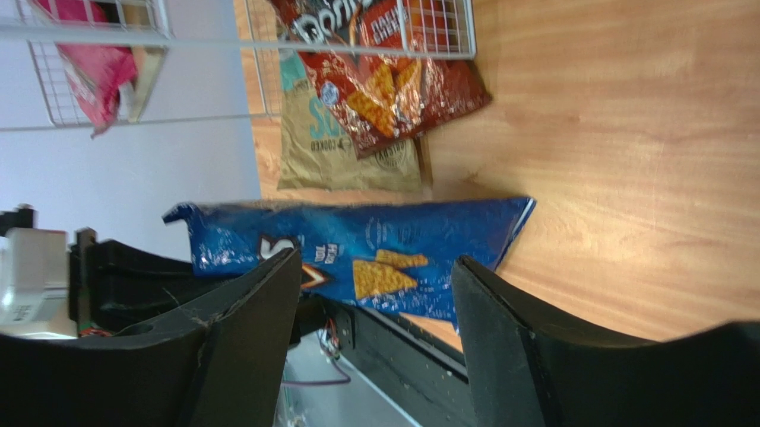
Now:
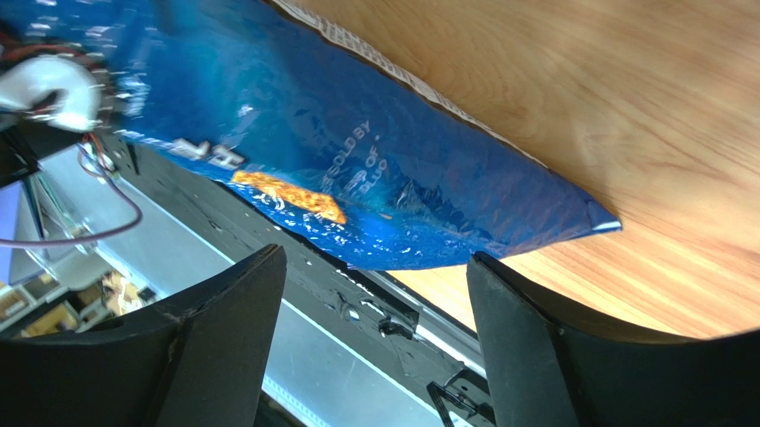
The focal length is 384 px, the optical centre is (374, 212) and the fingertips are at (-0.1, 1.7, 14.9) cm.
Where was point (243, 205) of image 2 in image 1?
[425, 357]
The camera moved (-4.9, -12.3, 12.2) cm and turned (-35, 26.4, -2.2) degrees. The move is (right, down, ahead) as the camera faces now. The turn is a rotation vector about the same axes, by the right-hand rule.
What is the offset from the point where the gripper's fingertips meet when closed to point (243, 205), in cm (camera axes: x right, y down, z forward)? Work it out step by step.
Match in image 1: (425, 357)
Lens distortion: small
With the camera's turn undone = (425, 357) rotated by (35, -26.4, 2.2) degrees = (237, 109)
Parallax in y = 109 − 205 = -96 px
Pixels from centre = 109 − 212 = -103 px
Depth = (focal length × move down − pixels from centre × move ahead) ÷ parallax = (384 × (-12.3) − (-103) × 12.2) ÷ (-96) = (-4723.2 − (-1256.6)) ÷ (-96) = -3466.6 ÷ (-96) = 36.1 cm
Right of the camera = (x − centre x) × depth ÷ focal length = (243 − 374) × 36.1 ÷ 384 = -12.3 cm
Down from the camera = (y − centre y) × depth ÷ focal length = (205 − 212) × 36.1 ÷ 384 = -0.7 cm
Offset = (right, down, depth) − fingertips = (-12.3, -0.7, 36.1) − (-0.1, 1.7, 14.9) = (-12.2, -2.4, 21.2) cm
If I closed now, would that point be between the fingertips? no
